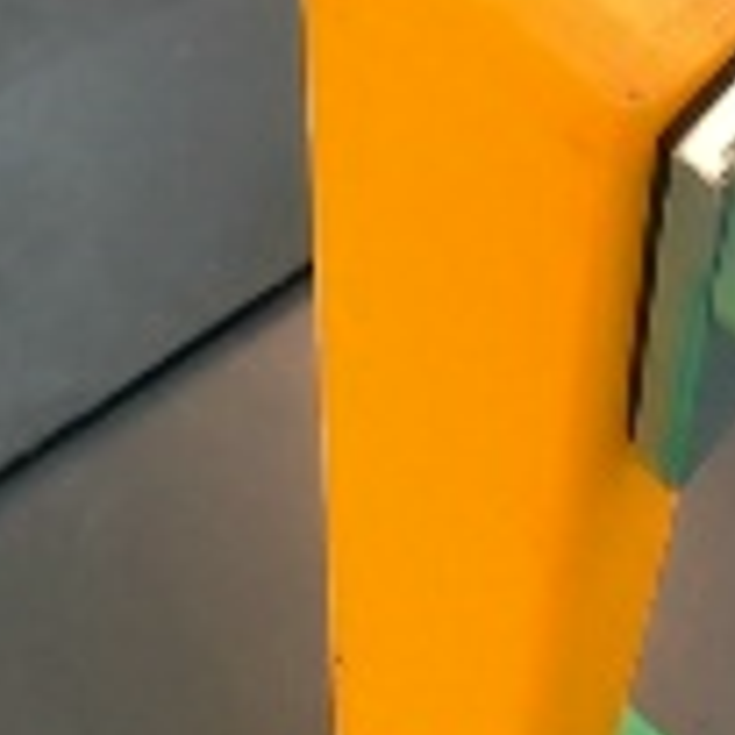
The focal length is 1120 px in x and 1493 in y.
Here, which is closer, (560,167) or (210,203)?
(560,167)

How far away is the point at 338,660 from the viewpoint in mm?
204

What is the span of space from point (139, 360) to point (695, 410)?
0.284m

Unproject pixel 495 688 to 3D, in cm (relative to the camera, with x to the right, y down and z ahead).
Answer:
(1.9, 3.6, 16.3)

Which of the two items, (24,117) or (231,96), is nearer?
(24,117)

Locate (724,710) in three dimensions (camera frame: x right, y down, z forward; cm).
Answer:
(10.0, 7.2, 29.9)

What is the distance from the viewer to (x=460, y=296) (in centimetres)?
13.2

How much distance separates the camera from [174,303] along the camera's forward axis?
1.276ft

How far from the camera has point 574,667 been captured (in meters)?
0.160

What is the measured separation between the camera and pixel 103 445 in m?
0.367

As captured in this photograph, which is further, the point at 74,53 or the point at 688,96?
the point at 74,53

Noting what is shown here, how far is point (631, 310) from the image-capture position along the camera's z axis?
120 mm

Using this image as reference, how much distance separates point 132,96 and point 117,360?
6.8 cm

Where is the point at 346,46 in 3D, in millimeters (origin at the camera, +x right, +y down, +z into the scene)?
(-2, -27, 131)

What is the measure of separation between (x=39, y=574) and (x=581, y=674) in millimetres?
217

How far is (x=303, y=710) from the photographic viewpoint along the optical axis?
0.307m

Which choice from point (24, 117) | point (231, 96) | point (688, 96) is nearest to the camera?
point (688, 96)

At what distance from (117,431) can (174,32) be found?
10.8 centimetres

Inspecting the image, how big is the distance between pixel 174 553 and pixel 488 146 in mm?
240

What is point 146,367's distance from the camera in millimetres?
383

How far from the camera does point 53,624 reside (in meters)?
0.328

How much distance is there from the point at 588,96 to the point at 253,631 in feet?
0.776

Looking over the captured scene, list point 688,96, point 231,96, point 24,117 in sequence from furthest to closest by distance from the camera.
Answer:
point 231,96 > point 24,117 > point 688,96
